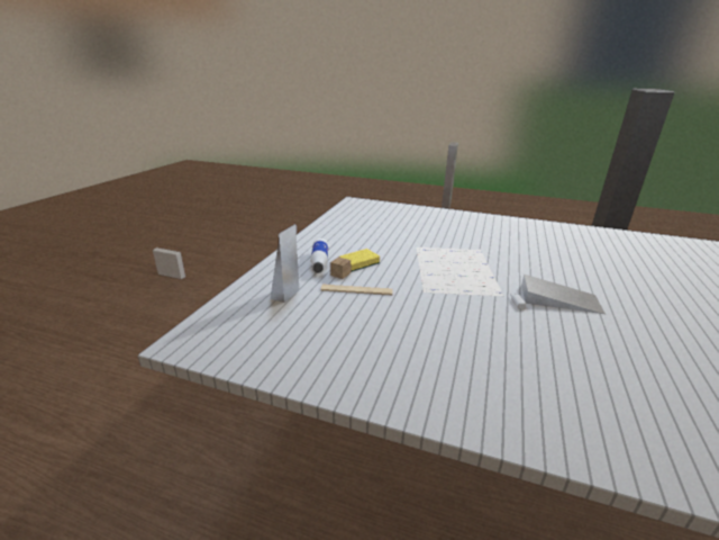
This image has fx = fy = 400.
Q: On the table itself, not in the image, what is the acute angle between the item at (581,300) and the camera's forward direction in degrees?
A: 76°
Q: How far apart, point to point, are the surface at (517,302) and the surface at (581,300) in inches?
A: 7 inches
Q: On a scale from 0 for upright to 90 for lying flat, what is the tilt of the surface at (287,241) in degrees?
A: 0°
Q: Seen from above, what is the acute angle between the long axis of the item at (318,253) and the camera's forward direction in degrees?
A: 3°
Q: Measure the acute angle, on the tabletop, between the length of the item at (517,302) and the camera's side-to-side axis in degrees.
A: 87°
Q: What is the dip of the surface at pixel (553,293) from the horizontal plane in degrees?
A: 10°
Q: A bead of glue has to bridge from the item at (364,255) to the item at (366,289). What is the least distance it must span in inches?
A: 4 inches
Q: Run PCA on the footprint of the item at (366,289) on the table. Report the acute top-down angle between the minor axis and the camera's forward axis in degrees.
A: 6°
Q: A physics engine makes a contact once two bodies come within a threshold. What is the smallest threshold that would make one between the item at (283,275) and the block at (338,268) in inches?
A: 4 inches
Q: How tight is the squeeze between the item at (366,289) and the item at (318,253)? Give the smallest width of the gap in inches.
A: 2 inches
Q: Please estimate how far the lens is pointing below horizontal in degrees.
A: 27°
